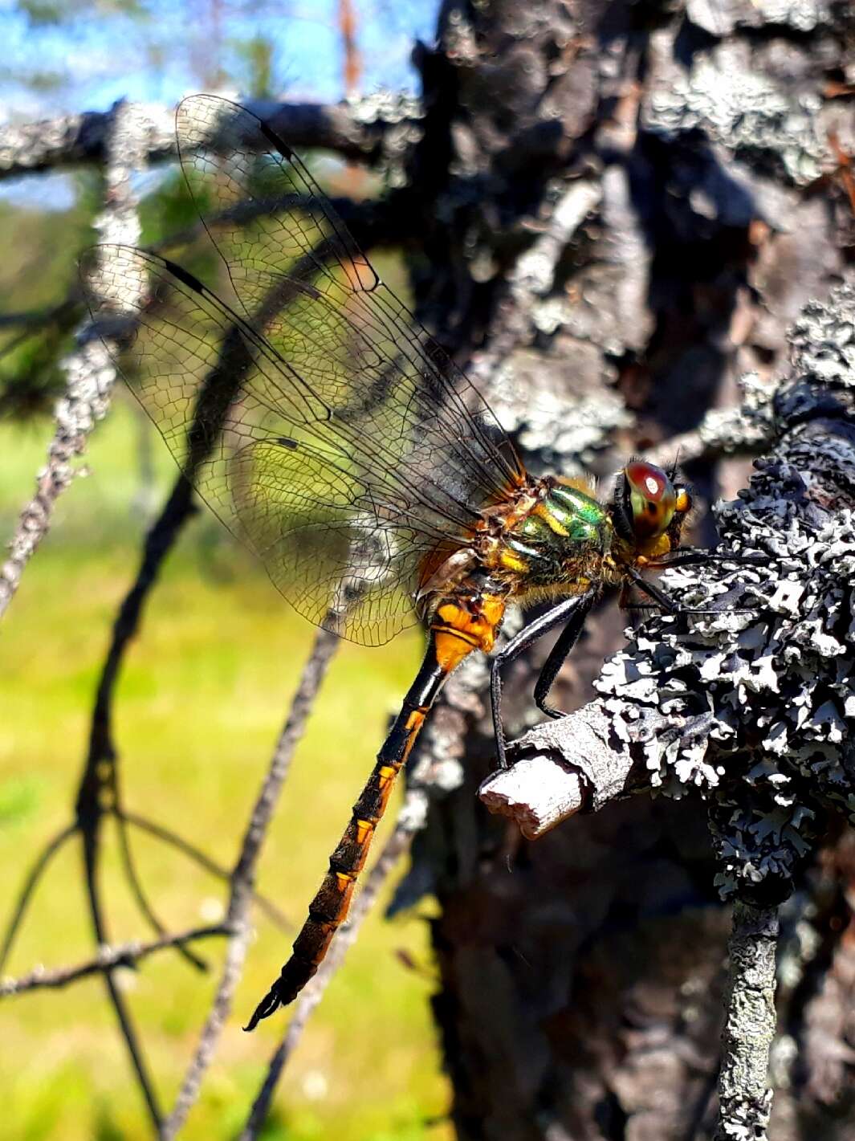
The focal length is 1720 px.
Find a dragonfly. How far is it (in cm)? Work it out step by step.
Position in the image: (355, 458)
Opposite edges: (177, 116), (506, 759)
Span in pixels = √((506 − 177)² + (759 − 116)²) = 722 px
True span ≈ 5.2 cm
Depth = focal length × true span ÷ span in pixels = 1720 × 5.2 ÷ 722 = 12.4 cm
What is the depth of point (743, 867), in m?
0.086
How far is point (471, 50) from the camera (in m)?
0.127
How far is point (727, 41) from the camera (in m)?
0.126
